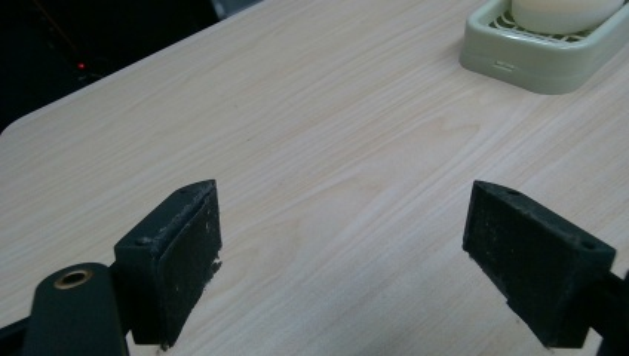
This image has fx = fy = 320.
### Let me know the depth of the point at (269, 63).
About 32.8 centimetres

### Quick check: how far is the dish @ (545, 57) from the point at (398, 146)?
About 10.8 centimetres

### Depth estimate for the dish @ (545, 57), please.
About 20.6 centimetres

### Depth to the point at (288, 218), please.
About 20.4 centimetres

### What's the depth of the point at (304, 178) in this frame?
About 22.1 centimetres

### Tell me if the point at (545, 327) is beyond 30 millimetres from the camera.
Yes

